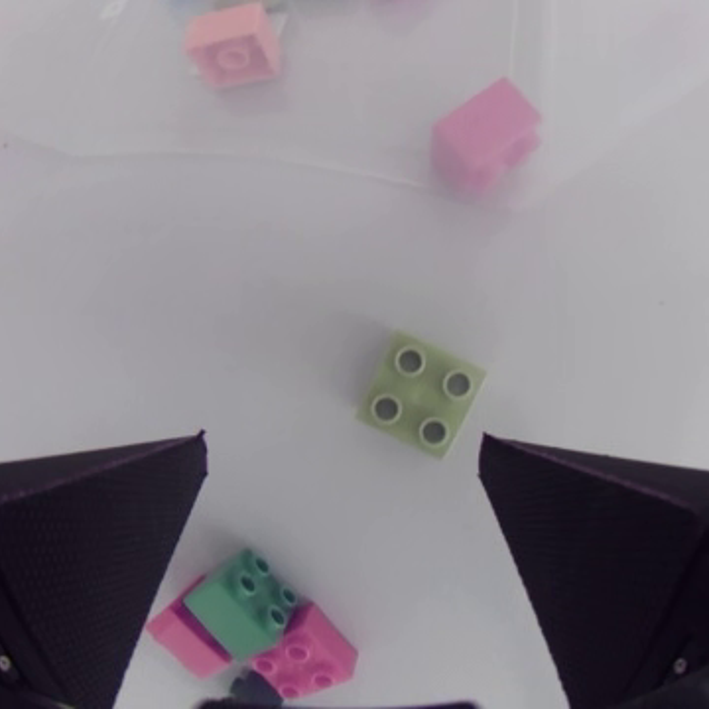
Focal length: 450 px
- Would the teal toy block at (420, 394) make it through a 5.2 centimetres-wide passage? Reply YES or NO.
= YES.
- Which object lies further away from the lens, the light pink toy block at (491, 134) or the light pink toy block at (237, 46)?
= light pink toy block at (237, 46)
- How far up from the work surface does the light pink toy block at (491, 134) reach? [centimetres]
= 3.4
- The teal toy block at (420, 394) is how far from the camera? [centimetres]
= 13.5
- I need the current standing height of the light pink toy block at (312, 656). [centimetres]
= 2.2
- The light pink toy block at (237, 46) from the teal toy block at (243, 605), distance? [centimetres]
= 20.3
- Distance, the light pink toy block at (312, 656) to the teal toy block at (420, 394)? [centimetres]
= 10.6
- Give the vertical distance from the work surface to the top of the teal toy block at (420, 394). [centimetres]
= 2.2
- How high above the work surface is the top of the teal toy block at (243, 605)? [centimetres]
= 3.1
